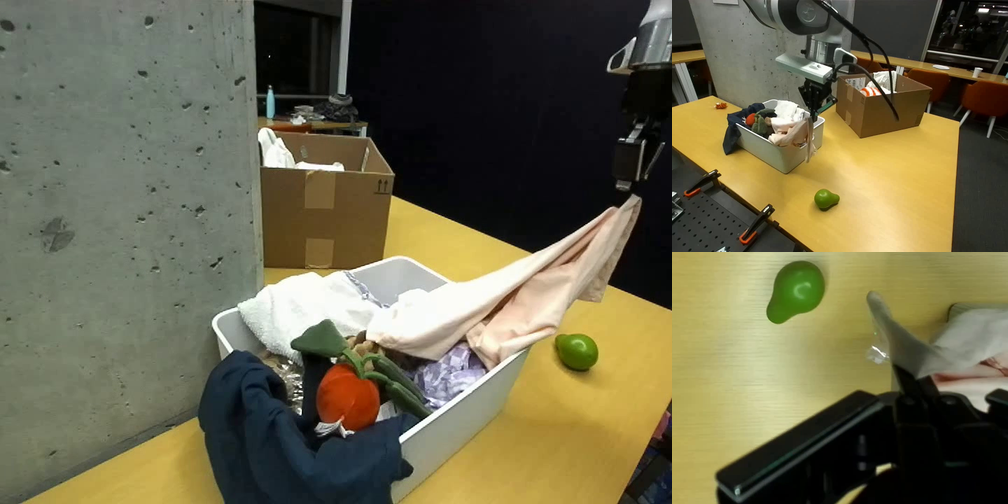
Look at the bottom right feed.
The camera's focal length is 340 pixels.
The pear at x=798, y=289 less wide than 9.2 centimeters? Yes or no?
Yes.
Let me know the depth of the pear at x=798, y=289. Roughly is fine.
42 centimeters.
